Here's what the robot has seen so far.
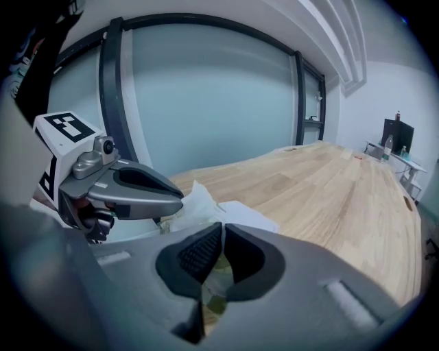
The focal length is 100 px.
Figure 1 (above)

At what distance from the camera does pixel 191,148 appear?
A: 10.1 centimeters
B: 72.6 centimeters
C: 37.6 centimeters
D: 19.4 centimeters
B
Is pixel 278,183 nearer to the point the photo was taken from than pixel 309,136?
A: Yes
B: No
A
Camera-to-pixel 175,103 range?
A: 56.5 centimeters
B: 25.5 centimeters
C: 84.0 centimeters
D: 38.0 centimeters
A
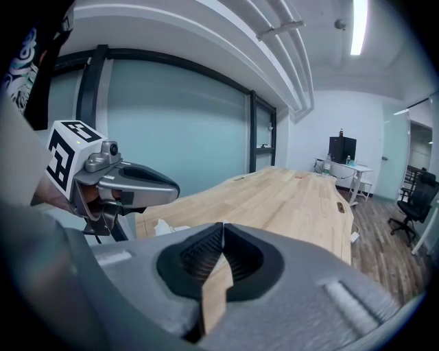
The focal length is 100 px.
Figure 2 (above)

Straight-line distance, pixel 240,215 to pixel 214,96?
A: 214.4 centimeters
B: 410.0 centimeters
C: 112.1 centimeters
C
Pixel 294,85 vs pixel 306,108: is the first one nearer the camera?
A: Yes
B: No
A
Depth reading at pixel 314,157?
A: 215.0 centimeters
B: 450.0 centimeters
A
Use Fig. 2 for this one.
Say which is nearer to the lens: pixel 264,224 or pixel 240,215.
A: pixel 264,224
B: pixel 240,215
A
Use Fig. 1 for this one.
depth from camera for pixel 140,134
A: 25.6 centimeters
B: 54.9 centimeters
B
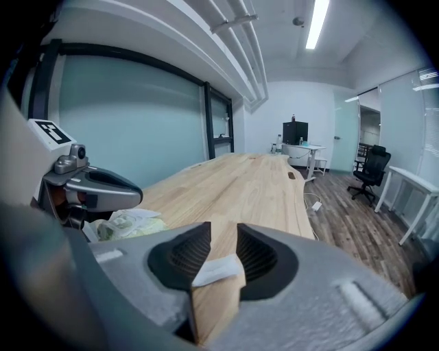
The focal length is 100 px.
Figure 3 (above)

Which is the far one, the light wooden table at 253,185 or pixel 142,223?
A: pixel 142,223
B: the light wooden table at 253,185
B
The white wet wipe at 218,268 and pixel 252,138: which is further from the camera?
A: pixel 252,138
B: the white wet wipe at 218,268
A
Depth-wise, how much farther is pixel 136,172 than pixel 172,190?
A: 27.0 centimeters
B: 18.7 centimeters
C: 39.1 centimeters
A
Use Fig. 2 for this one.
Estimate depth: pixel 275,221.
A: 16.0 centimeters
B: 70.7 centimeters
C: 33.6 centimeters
C
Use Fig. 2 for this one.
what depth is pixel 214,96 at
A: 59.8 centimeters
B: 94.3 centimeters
B
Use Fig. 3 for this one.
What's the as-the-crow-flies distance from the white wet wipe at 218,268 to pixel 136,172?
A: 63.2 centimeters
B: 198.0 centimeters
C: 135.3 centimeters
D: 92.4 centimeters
D
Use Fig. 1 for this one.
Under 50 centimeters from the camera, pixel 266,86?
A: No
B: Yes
A
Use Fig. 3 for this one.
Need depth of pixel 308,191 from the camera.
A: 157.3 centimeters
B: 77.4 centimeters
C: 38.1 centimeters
A
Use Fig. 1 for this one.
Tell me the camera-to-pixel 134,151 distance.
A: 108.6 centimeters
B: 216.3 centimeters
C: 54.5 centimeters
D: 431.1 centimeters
C
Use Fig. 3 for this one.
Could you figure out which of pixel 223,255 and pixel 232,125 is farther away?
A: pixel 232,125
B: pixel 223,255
A
